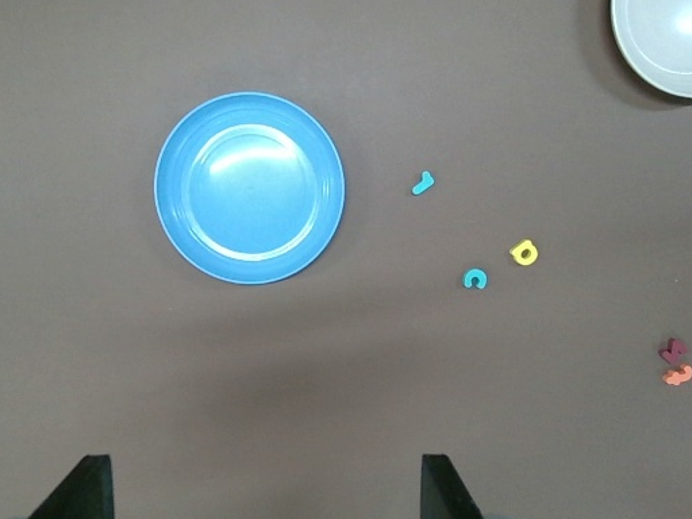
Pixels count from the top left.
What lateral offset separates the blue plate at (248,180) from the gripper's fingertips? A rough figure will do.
Left 48mm

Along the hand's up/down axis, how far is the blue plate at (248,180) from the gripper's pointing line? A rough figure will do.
Up 121mm

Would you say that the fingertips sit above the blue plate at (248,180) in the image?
No

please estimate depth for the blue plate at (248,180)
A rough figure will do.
Approximately 560mm

